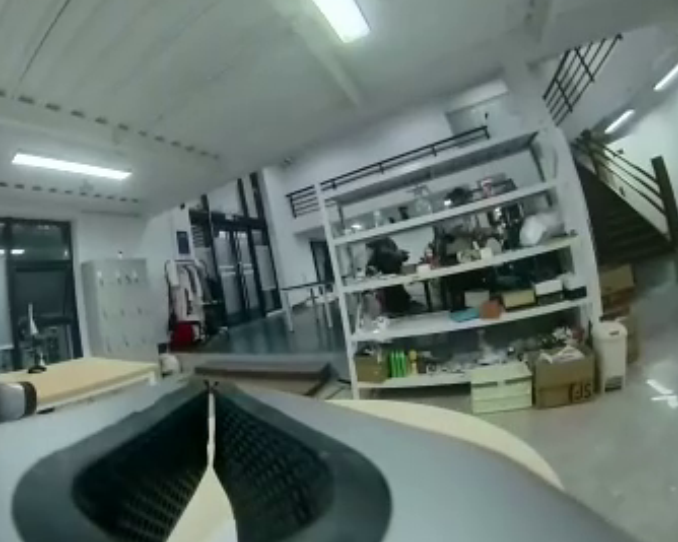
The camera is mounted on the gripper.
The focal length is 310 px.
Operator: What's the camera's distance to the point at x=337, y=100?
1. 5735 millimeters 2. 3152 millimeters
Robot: 2. 3152 millimeters
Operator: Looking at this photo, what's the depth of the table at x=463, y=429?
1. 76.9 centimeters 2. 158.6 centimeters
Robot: 1. 76.9 centimeters
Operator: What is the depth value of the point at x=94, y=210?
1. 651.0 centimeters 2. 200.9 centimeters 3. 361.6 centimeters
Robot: 3. 361.6 centimeters
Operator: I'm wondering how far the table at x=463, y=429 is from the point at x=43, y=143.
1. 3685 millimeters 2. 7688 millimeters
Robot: 1. 3685 millimeters
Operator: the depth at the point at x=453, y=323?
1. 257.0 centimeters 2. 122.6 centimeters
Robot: 1. 257.0 centimeters
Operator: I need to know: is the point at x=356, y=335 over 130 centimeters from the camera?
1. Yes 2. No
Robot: 1. Yes
